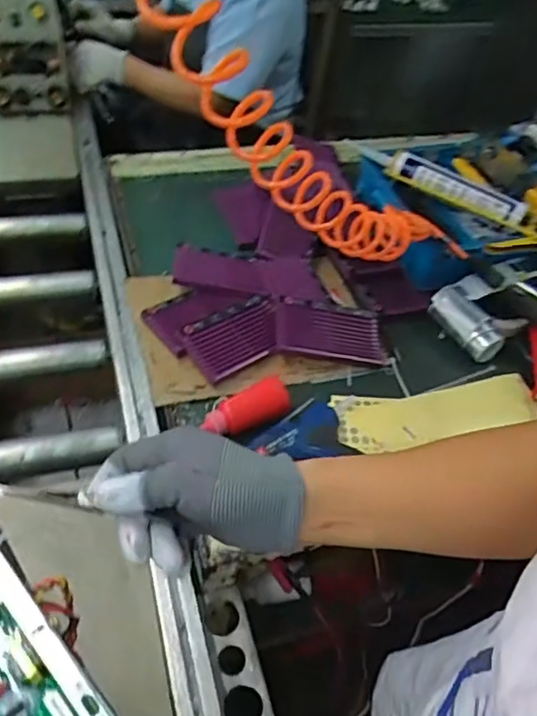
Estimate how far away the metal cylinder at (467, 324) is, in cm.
85.7
